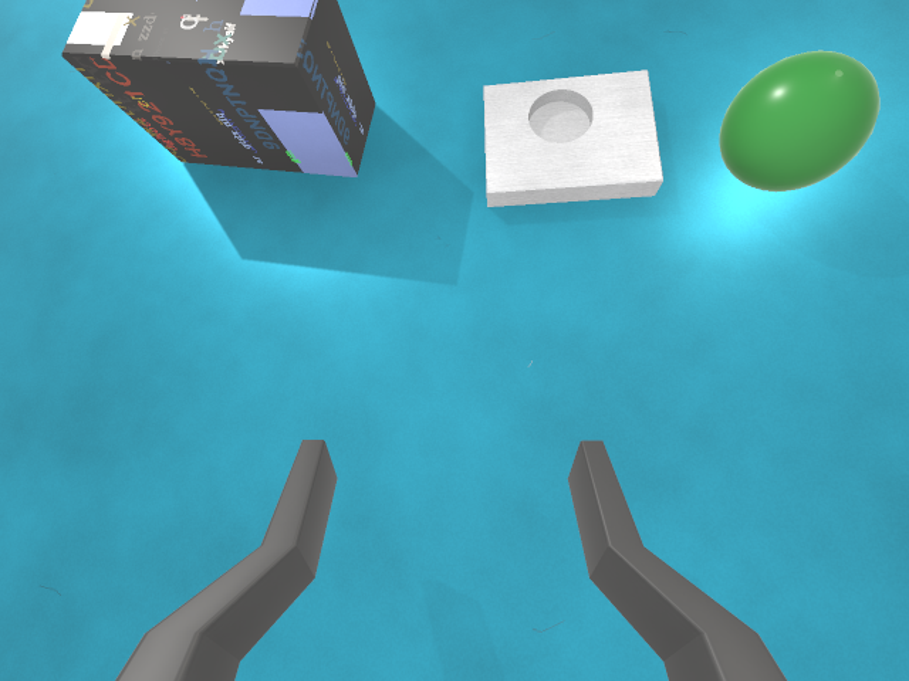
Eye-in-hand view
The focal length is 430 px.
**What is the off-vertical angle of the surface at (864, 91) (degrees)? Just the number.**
65

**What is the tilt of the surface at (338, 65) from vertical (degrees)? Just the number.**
0

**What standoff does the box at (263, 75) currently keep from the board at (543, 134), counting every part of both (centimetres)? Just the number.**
5.0

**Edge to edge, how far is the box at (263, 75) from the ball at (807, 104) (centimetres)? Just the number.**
13.9

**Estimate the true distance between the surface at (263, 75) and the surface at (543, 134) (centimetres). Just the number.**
10.6

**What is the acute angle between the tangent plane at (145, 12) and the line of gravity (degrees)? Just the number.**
90

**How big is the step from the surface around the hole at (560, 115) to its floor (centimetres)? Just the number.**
0.6

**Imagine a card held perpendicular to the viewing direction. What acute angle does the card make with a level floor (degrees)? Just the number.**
16

